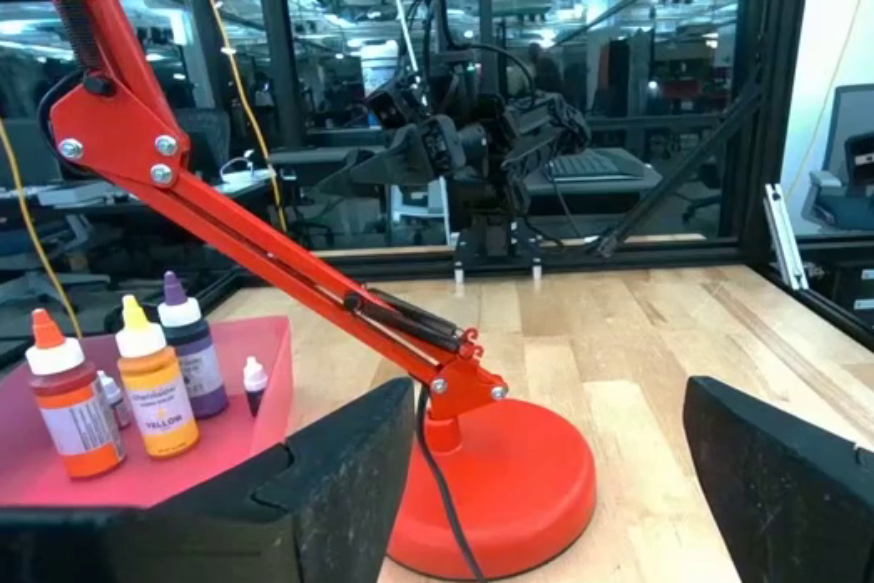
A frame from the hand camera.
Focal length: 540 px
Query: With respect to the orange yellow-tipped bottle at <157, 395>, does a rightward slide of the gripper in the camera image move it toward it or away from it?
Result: away from it
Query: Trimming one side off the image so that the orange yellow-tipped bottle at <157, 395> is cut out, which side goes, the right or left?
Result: left
